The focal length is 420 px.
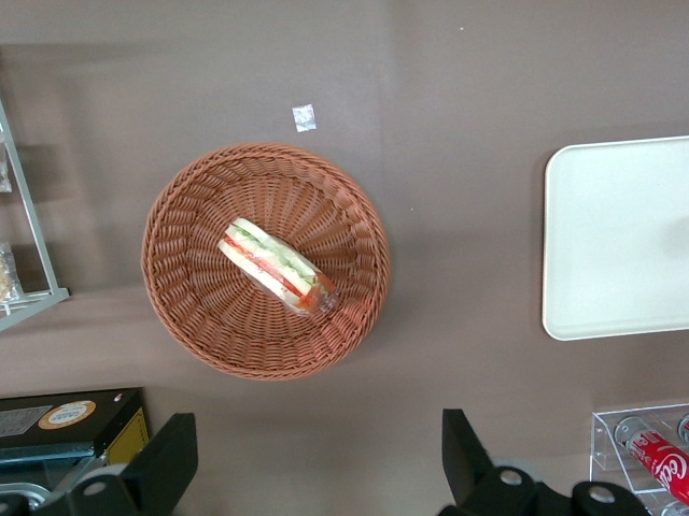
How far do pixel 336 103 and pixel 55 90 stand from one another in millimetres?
340

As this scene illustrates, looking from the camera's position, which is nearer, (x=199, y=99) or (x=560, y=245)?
(x=199, y=99)

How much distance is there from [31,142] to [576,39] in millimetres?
681

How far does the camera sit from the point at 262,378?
0.53 m

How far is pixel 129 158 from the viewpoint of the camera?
522 mm

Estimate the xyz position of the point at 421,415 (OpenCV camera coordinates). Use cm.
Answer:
(10.8, 22.2, 61.1)

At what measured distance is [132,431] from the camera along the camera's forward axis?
21.70 inches

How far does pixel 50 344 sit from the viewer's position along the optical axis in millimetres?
575

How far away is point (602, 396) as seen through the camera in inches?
24.06

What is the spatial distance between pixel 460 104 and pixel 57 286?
57.3cm

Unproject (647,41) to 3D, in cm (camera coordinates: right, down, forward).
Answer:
(36.5, -27.2, 50.7)

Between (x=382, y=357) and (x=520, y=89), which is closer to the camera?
(x=520, y=89)

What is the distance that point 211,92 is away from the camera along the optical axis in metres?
0.51

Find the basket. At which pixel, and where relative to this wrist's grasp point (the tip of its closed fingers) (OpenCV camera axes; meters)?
(194, 312), offset (-0.187, 0.010, 0.378)

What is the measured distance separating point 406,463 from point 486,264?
32.4 centimetres

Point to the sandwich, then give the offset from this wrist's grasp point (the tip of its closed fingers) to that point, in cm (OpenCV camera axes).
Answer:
(278,266), offset (-6.3, -5.0, 29.0)

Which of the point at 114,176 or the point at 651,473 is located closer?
the point at 114,176

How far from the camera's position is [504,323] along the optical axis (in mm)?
582

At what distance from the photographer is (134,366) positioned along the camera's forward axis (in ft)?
1.92
